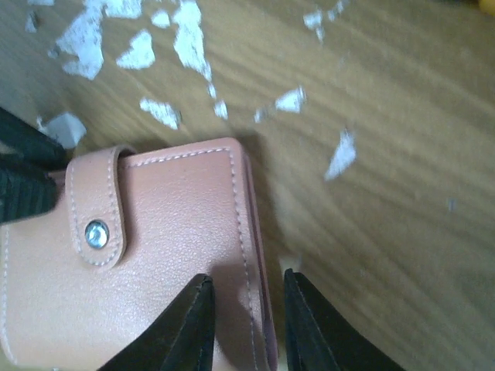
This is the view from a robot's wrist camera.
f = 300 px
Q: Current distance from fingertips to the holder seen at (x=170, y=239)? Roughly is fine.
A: 3 centimeters.
